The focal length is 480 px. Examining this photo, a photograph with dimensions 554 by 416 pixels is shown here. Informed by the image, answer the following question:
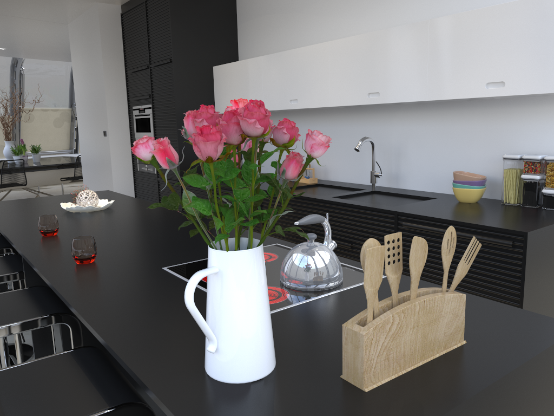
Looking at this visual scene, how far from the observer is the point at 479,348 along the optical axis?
3.77ft

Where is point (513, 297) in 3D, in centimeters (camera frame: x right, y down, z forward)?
(118, 45, 240)

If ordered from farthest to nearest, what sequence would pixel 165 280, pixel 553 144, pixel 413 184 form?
pixel 413 184, pixel 553 144, pixel 165 280

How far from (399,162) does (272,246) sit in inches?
81.2

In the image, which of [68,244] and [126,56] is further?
[126,56]

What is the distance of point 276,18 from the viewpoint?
4.86 meters

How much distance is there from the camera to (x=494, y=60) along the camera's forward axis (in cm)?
280

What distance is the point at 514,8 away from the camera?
8.76 ft

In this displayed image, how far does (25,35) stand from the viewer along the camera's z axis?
25.5 ft

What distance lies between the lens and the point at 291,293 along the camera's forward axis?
1545mm

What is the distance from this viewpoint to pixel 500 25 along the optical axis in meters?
2.74

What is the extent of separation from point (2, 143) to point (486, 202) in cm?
1177

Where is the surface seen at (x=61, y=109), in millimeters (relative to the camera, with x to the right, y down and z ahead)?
(-5562, -2533, 12378)

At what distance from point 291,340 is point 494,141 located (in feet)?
8.41

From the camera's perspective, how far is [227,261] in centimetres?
99

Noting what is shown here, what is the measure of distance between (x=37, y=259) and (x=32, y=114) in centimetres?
1136

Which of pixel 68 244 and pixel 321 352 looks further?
pixel 68 244

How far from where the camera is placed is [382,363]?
1009 mm

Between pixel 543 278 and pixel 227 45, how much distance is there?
4129 mm

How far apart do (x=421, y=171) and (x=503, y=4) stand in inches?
52.2

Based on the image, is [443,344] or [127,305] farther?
[127,305]

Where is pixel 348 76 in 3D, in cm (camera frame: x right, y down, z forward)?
(55, -102, 372)

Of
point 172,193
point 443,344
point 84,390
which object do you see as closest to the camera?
point 172,193
